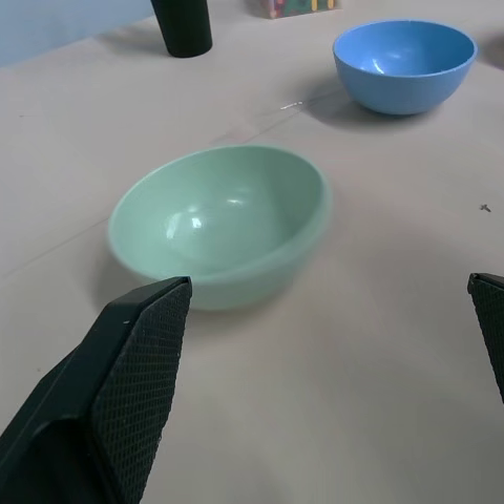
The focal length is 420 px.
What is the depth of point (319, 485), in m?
0.189
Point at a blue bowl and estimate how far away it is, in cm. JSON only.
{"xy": [401, 67], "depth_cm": 42.8}
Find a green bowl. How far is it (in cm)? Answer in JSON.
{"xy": [228, 217], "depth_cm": 30.7}
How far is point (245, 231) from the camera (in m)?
0.299
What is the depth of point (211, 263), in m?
0.286
